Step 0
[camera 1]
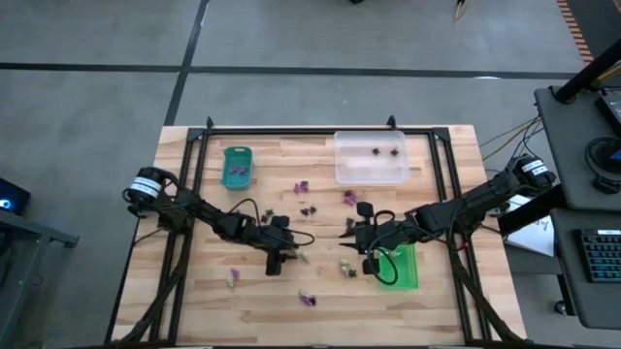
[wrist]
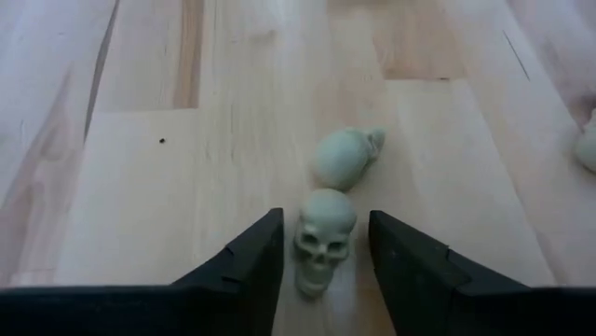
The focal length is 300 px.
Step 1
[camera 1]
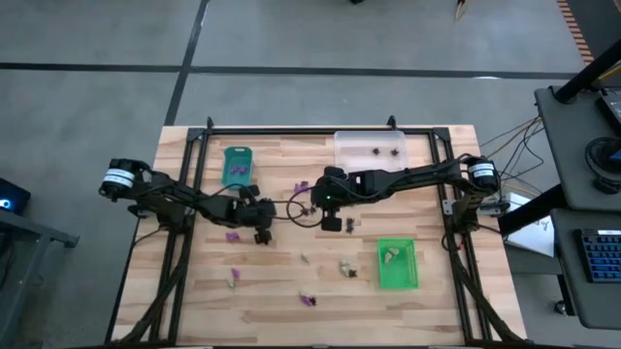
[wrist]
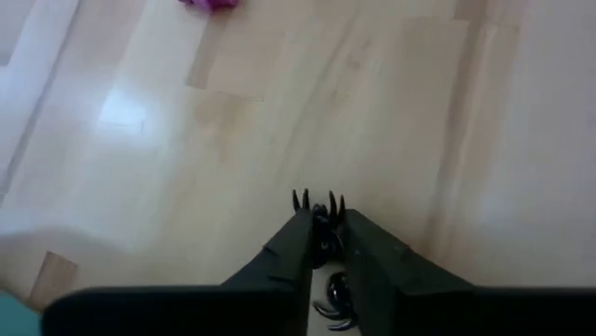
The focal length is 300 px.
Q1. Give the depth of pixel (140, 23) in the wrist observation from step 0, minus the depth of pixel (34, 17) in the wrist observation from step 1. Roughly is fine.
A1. -29 millimeters.

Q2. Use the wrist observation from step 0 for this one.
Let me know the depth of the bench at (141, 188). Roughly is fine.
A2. 112 millimeters.

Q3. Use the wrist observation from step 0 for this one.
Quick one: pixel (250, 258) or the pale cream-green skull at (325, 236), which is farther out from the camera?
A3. The pale cream-green skull at (325, 236).

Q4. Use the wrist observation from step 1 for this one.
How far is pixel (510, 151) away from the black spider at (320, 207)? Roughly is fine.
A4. 66 millimeters.

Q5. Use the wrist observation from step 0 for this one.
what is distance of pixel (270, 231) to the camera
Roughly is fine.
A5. 86 millimeters.

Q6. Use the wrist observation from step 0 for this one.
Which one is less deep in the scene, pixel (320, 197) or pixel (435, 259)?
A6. Pixel (435, 259).

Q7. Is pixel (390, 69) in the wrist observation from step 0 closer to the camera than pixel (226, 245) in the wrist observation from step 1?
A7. Nope.

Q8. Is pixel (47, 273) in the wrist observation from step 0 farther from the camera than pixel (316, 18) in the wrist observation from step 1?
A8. Nope.

